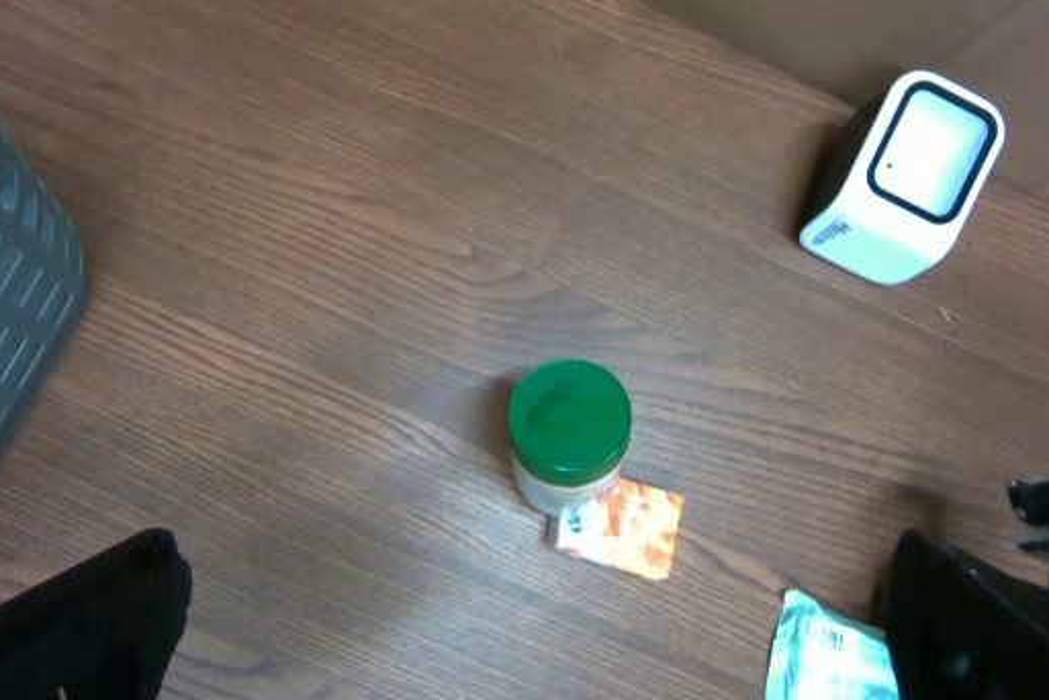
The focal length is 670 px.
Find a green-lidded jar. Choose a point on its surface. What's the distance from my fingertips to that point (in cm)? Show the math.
Where the fingertips would meet: pixel (500, 568), depth ≈ 9.5 cm
Green-lidded jar: pixel (571, 406), depth ≈ 35.5 cm
Ahead = object depth − fingertip depth = 35.5 − 9.5 = 26.0 cm
Right of the fingertips ≈ 3.5 cm
Down from the fingertips ≈ 0.5 cm
Straight-line distance = √(ahead² + right² + down²) = √(26.0² + 3.5² + 0.5²) = 26.2 cm
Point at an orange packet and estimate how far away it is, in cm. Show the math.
Pixel: (616, 533)
Edges: (568, 509), (675, 539)
Span in pixels = √((675 − 568)² + (539 − 509)²) = 111 px
True span ≈ 6.9 cm
Distance = focal length × true span ÷ span in pixels = 670 × 6.9 ÷ 111 = 41.6 cm
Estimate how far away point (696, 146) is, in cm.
51.0
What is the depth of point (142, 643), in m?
0.083
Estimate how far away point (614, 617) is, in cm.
41.9
